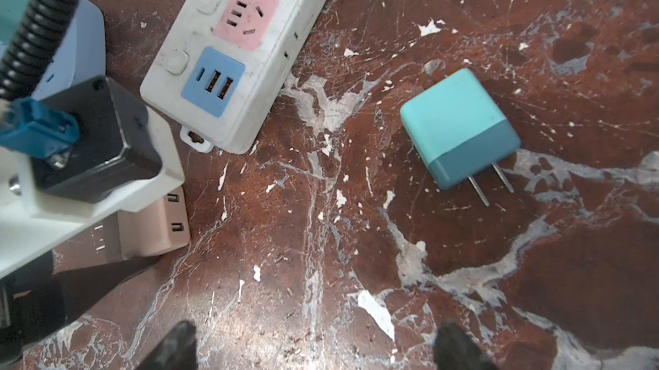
* **the teal plug separation from fingertips (cm):** 11.7
